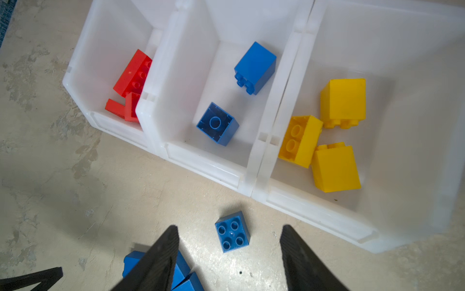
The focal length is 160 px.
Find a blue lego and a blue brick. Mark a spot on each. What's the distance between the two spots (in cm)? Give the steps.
Blue lego: pixel (218, 124), depth ≈ 18.9 cm
Blue brick: pixel (231, 227), depth ≈ 18.8 cm
Difference in the image plane ≈ 11.2 cm
Depth difference = 18.9 - 18.8 = 0.1 cm
Distance = √(difference in the image plane² + depth difference²) = √(11.2² + 0.1²) = 11.2 cm
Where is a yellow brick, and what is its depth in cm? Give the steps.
Pixel: (304, 128)
Edges: (293, 162), (309, 115)
Size in the image = √((309 - 293)² + (162 - 115)²) = 50 px
Real size ≈ 4.8 cm
Distance from the camera = focal length · real size / size in the image = 160 · 4.8 / 50 = 15.4 cm
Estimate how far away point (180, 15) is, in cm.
16.6
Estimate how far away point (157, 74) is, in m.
0.16
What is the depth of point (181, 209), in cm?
22.9
